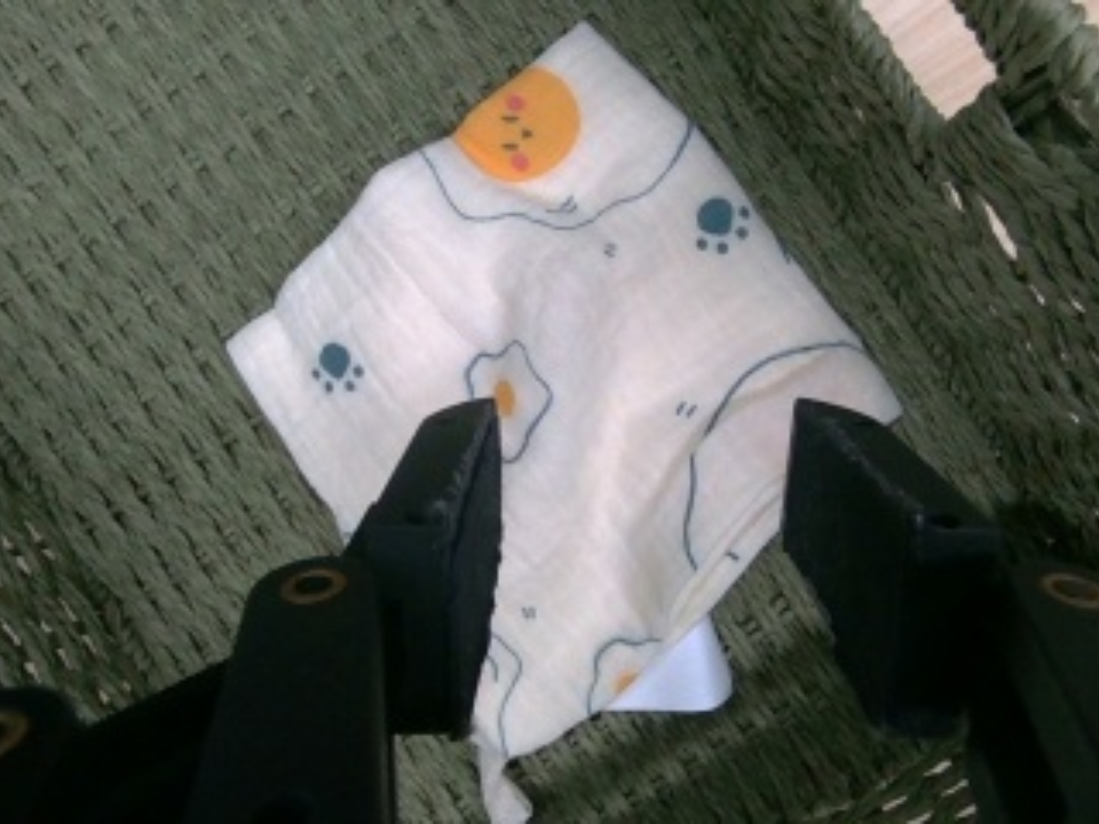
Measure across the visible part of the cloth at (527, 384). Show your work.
Actual span ≈ 14.5 cm
Endpoints: (371, 182), (702, 612)
Apparent span = sqrt((702 - 371)^2 + (612 - 182)^2) = 543 px
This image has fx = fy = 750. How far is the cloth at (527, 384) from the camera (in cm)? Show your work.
Depth = focal length * actual span / apparent span = 750 * 14.5 / 543 = 20.0 cm
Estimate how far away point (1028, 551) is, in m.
0.216
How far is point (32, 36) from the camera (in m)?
0.229
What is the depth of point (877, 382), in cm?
20.4
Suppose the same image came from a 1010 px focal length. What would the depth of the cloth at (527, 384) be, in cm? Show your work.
Depth = focal length * actual span / apparent span = 1010 * 14.5 / 543 = 27.0 cm
